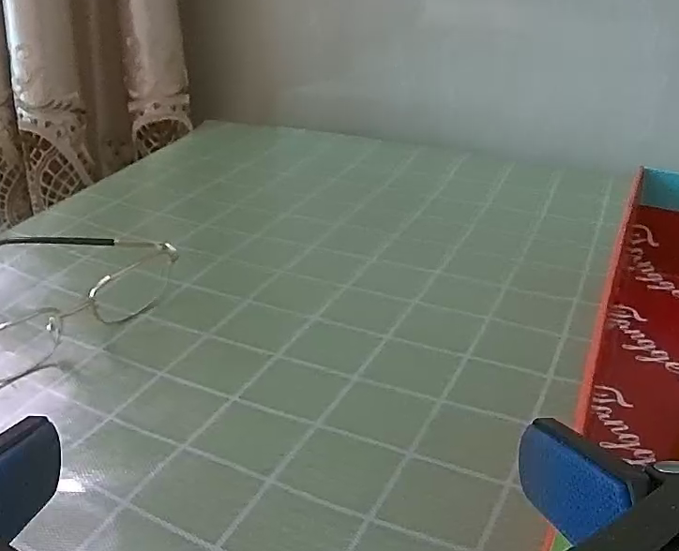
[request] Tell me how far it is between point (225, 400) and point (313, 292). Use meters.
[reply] 0.093 m
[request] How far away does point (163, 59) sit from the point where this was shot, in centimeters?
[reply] 62.3 cm
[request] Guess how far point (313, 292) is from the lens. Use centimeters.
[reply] 35.3 cm
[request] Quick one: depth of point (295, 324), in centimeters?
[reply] 32.9 cm
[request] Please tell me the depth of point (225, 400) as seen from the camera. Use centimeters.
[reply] 27.7 cm
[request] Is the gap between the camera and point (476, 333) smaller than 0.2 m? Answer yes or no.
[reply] no
